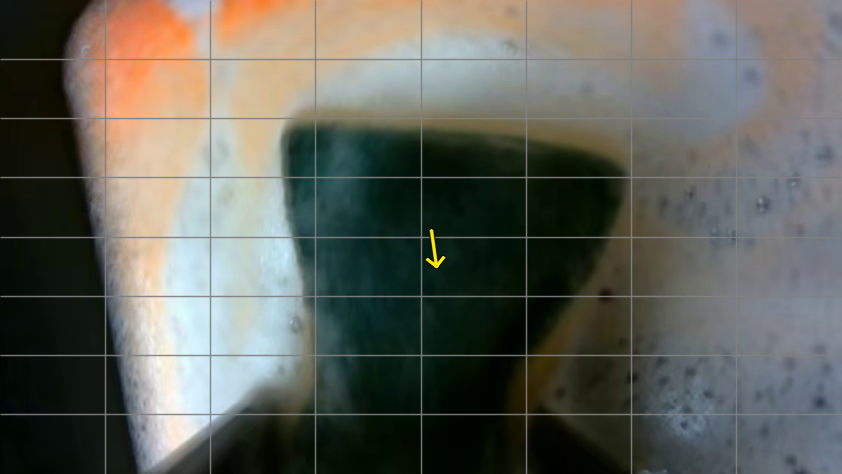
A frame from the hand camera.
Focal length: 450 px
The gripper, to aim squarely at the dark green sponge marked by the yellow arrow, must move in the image up.
